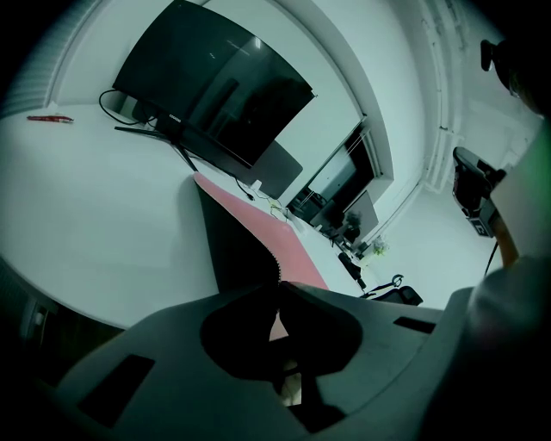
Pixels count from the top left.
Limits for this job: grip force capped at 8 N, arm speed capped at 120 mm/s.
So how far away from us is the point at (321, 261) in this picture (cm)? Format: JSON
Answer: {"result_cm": 56.1}
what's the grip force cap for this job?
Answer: The grip force is capped at 8 N.
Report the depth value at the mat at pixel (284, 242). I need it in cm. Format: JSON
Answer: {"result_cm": 43.3}
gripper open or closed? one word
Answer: Closed
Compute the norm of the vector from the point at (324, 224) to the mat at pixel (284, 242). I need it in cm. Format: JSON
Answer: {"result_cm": 73.8}
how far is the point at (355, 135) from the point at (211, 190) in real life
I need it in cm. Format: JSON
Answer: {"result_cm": 136.0}
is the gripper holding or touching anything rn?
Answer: Yes, it looks to be pinching the edge of a thin sheet that's pink on one side and black on the other.
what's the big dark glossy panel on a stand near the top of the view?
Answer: It's a computer monitor.
